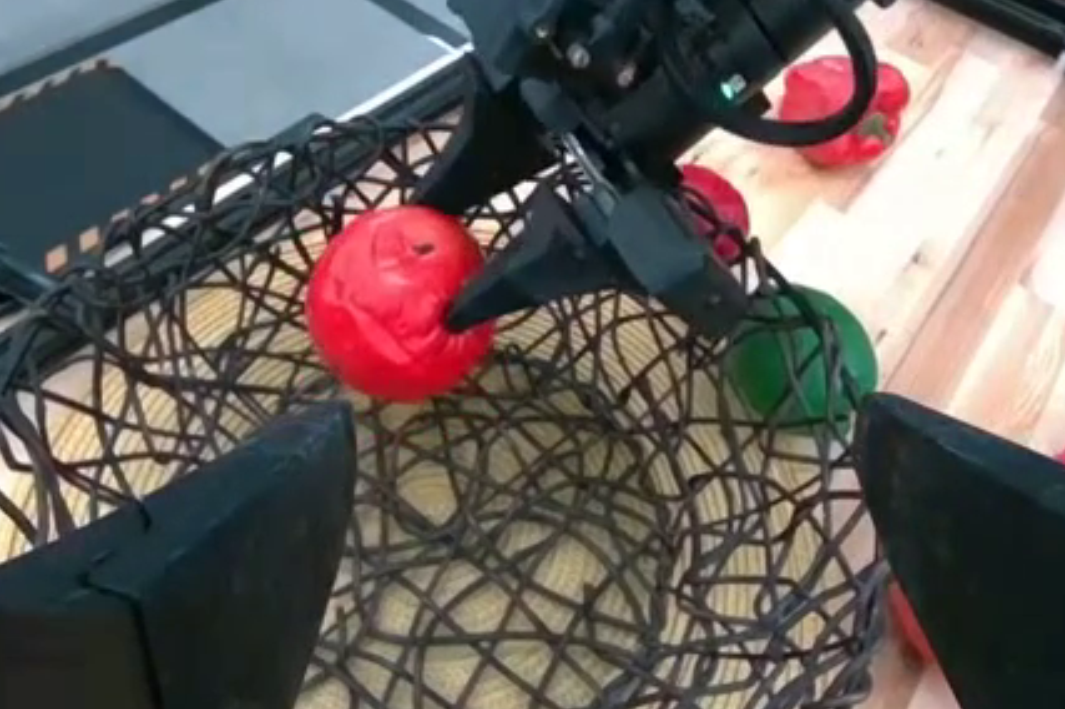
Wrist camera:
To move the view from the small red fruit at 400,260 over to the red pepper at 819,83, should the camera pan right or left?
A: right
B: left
A: right

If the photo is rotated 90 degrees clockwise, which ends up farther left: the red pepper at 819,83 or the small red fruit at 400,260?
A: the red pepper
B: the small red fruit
B: the small red fruit

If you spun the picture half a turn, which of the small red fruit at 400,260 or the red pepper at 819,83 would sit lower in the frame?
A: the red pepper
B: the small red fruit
A: the red pepper

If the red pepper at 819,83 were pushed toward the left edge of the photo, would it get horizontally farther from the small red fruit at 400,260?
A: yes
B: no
B: no

